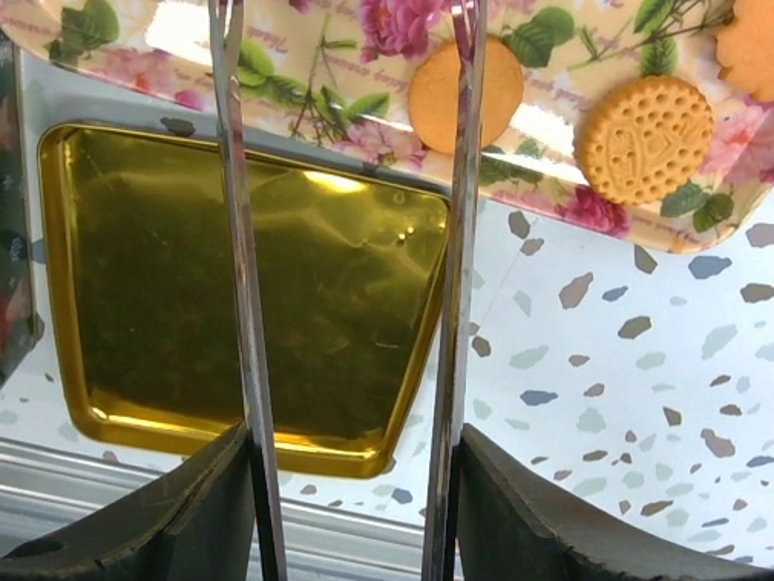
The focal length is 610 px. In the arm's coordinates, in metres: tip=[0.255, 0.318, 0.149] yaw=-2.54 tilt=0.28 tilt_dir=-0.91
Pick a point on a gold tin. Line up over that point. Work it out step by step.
Gold tin: at (353, 244)
Where the gripper would land: (363, 226)
Gap right in the picture: about -0.005 m
Gap up in the picture: about -0.009 m
Picture right, in the arm's axes = (cos(yaw), sin(yaw)) = (cos(-2.54), sin(-2.54)) = (-0.824, -0.566)
Picture up, in the arm's axes = (-sin(yaw), cos(yaw)) = (0.566, -0.824)
Move = gap right * picture right + gap up * picture up = -0.005 * (-0.824, -0.566) + (-0.009) * (0.566, -0.824) = (-0.001, 0.010) m
Target = tip + move = (0.255, 0.318) + (-0.001, 0.010) = (0.254, 0.328) m
Length of the move = sqrt((-0.001)^2 + 0.010^2) = 0.010 m
Lined up to begin with (within 0.02 m)? 0.010 < 0.02, so yes
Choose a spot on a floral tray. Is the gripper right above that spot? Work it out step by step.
Floral tray: at (333, 55)
Where the gripper would land: (363, 226)
Gap right in the picture: about -0.010 m
Gap up in the picture: about 0.068 m
Picture right, in the arm's axes = (cos(yaw), sin(yaw)) = (cos(-2.54), sin(-2.54)) = (-0.824, -0.566)
Picture up, in the arm's axes = (-sin(yaw), cos(yaw)) = (0.566, -0.824)
Move = gap right * picture right + gap up * picture up = -0.010 * (-0.824, -0.566) + 0.068 * (0.566, -0.824) = (0.047, -0.050) m
Target = tip + move = (0.255, 0.318) + (0.047, -0.050) = (0.302, 0.268) m
Length of the move = sqrt(0.047^2 + (-0.050)^2) = 0.069 m
Lined up (within 0.02 m)? 0.069 >= 0.02, so no
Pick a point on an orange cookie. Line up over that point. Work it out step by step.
Orange cookie: at (646, 137)
Where the gripper would land: (363, 226)
Gap right in the picture: about 0.107 m
Gap up in the picture: about 0.042 m
Picture right, in the arm's axes = (cos(yaw), sin(yaw)) = (cos(-2.54), sin(-2.54)) = (-0.824, -0.566)
Picture up, in the arm's axes = (-sin(yaw), cos(yaw)) = (0.566, -0.824)
Move = gap right * picture right + gap up * picture up = 0.107 * (-0.824, -0.566) + 0.042 * (0.566, -0.824) = (-0.064, -0.095) m
Target = tip + move = (0.255, 0.318) + (-0.064, -0.095) = (0.191, 0.223) m
Length of the move = sqrt((-0.064)^2 + (-0.095)^2) = 0.115 m
Lined up to begin with (within 0.02 m)? 0.115 >= 0.02, so no
